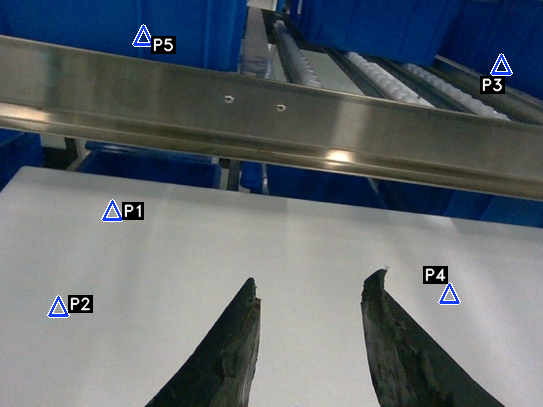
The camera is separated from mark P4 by 0.448 meters.
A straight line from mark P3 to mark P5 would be 0.724 meters long.
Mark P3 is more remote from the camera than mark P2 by 0.399 meters.
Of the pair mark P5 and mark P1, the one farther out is mark P1.
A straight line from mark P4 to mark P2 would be 0.429 meters long.
